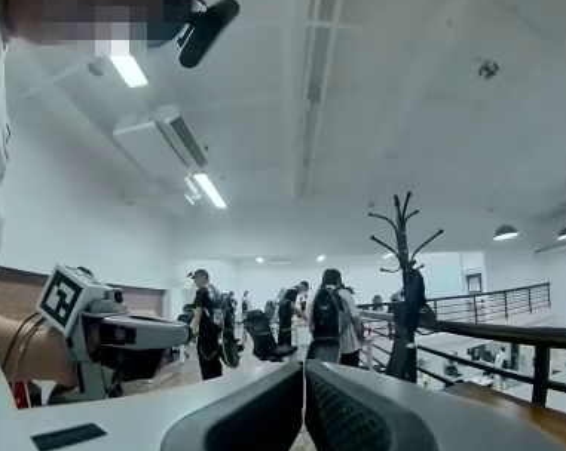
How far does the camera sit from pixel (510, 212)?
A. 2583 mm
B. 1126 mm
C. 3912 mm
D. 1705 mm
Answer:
C. 3912 mm
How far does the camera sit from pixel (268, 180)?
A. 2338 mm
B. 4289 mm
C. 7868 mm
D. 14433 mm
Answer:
B. 4289 mm
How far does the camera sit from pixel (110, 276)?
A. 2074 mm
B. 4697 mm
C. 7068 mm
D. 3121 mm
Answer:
D. 3121 mm
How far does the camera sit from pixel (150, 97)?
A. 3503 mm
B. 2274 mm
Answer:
B. 2274 mm
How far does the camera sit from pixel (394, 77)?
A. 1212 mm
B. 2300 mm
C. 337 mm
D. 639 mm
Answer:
B. 2300 mm
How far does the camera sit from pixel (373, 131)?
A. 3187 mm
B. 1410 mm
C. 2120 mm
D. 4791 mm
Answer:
A. 3187 mm
